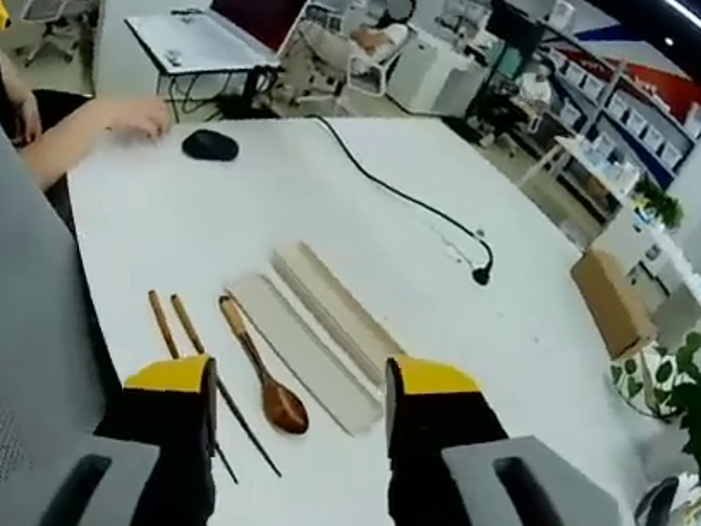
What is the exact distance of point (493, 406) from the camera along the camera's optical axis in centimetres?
48.3

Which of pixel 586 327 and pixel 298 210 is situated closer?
pixel 298 210

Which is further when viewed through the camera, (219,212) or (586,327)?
(586,327)

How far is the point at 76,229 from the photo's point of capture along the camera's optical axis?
1.200 feet

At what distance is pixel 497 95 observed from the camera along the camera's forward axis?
394.9 centimetres

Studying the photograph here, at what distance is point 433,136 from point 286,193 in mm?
688

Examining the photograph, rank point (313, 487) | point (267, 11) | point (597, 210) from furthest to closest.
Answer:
point (597, 210)
point (267, 11)
point (313, 487)

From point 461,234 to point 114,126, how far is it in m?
0.697

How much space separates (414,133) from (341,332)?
0.794 m

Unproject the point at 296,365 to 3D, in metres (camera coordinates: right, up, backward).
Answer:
(-0.058, -0.118, -0.402)

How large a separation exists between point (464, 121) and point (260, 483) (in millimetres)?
4617

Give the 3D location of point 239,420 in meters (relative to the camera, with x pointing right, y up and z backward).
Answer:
(-0.104, -0.163, -0.332)

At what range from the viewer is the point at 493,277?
2.289 ft

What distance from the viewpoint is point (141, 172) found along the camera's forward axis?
0.481m

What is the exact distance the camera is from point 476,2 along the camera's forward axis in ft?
14.998

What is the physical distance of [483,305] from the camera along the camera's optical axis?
0.624 m

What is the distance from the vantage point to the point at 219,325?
39.0 centimetres

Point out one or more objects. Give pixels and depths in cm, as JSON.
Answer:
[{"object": "laptop", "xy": [243, 12], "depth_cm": 68.6}, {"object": "wooden spoon", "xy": [265, 373], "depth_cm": 37.4}, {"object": "white desk", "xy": [447, 313], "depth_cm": 56.9}, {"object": "opened cutlery case", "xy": [325, 318], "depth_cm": 45.3}]
